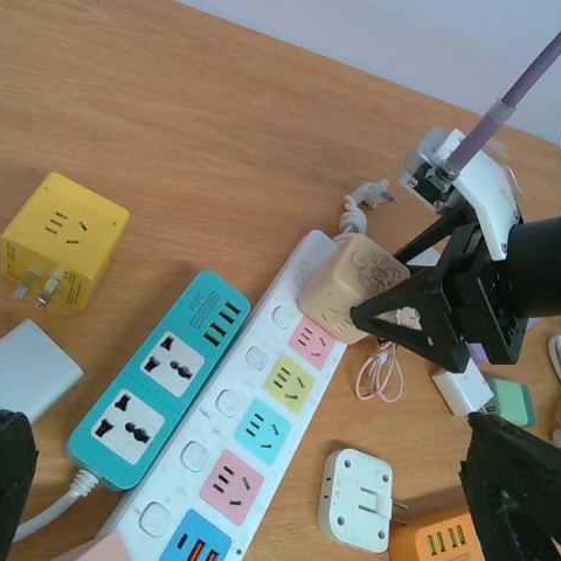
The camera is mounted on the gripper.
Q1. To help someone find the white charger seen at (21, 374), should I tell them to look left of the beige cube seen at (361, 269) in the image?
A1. yes

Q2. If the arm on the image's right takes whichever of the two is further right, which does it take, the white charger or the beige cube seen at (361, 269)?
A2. the beige cube

